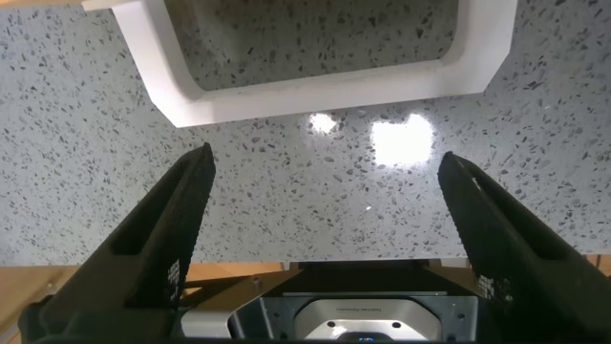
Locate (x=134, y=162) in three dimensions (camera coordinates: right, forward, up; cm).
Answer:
(-10.9, 19.8, 0.8)

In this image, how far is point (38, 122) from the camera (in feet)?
0.64

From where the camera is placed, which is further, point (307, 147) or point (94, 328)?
point (307, 147)

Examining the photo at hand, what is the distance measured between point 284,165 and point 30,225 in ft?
0.71

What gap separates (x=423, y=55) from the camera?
144mm

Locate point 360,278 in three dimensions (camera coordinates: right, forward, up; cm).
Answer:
(5.6, 30.3, -10.1)

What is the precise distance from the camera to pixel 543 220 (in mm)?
177

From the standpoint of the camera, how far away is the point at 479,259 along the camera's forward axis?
9.7 centimetres

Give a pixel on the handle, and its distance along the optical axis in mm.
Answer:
(315, 91), 129 mm

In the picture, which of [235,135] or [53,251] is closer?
[235,135]

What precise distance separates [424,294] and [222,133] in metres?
0.23

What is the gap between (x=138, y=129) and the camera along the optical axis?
0.608 feet

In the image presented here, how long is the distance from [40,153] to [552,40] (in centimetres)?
29.7

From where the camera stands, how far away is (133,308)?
0.06 meters

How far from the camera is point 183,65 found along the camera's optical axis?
142mm

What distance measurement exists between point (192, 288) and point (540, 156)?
0.34 meters

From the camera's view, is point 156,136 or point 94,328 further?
point 156,136

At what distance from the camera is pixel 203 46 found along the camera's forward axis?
6.15 inches
